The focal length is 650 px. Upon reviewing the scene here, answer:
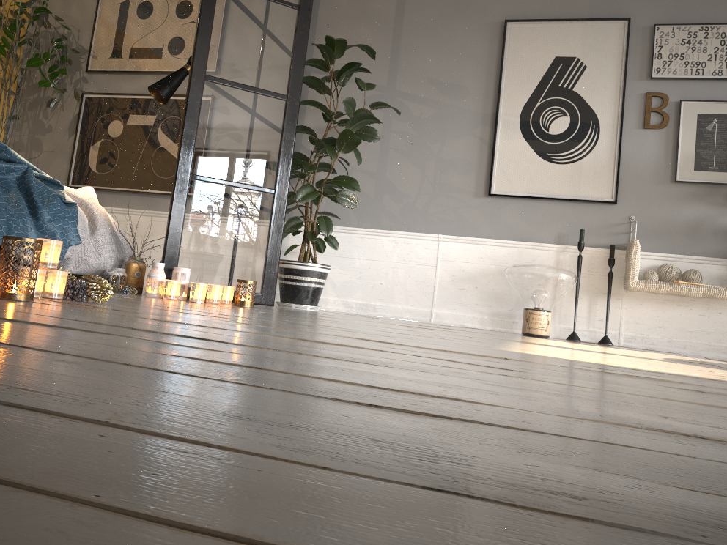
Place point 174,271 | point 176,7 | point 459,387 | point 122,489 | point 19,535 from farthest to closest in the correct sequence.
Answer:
1. point 176,7
2. point 174,271
3. point 459,387
4. point 122,489
5. point 19,535

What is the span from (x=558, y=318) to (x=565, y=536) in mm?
3913

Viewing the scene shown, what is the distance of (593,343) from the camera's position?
4.02 metres

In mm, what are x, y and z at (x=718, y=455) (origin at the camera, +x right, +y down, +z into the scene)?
(401, 206, 748)

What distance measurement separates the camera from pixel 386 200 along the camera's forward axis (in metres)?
4.54

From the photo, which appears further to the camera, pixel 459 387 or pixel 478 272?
pixel 478 272

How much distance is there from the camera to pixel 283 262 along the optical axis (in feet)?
13.3

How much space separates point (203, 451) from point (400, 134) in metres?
4.20

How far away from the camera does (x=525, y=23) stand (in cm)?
432

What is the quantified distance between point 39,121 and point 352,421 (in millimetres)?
5690

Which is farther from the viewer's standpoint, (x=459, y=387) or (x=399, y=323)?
(x=399, y=323)

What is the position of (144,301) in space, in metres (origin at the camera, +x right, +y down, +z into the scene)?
(-0.93, 0.12, 2.79)

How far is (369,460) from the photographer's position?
1.78 feet

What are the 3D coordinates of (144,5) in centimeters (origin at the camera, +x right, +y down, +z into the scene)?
(-181, -221, 522)

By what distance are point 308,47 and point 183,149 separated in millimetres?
1800

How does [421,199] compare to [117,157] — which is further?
[117,157]

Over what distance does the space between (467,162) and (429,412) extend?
12.3ft

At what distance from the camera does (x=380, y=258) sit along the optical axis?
4.52m

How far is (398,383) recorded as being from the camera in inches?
41.5

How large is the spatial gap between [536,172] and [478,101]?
0.64m

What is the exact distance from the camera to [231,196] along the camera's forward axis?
3.58 metres

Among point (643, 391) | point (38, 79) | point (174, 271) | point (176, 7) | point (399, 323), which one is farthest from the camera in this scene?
point (38, 79)

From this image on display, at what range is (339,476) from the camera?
0.49 meters
